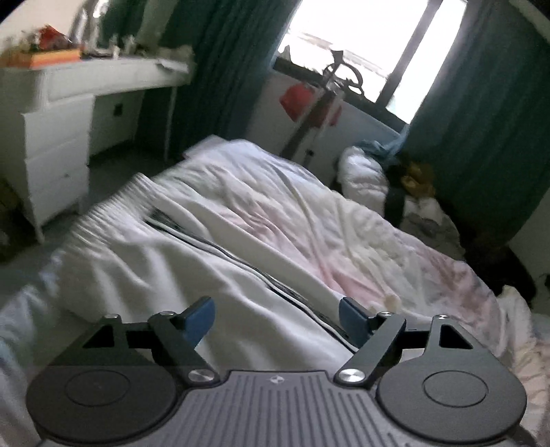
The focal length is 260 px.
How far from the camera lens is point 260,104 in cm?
164.2

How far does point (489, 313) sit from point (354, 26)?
77.90 inches

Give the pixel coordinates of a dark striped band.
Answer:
[275, 285]

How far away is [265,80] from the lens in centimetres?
154.2

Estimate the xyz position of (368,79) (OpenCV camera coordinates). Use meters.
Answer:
(0.678, -1.168, 1.550)

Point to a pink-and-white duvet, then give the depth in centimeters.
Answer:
(327,220), 59.1 centimeters

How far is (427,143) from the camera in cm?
130.7

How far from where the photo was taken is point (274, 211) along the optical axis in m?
0.512

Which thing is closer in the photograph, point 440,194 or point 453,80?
point 453,80

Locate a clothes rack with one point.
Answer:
[320, 113]

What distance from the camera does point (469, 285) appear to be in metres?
0.641

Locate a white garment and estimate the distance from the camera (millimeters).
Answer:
(172, 275), 217 millimeters

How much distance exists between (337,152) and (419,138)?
22.21 inches

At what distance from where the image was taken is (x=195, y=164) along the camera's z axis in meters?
0.525

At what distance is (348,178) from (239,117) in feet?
3.012

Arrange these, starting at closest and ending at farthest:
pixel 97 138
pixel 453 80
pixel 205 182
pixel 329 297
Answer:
pixel 329 297 → pixel 205 182 → pixel 453 80 → pixel 97 138

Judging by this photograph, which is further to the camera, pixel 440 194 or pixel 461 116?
pixel 440 194

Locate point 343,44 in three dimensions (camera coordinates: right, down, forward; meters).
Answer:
(0.497, -1.435, 1.476)

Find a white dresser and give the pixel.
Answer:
(58, 144)

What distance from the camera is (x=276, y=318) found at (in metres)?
0.244

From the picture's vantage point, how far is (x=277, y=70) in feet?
4.989

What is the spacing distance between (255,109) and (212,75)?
407 millimetres
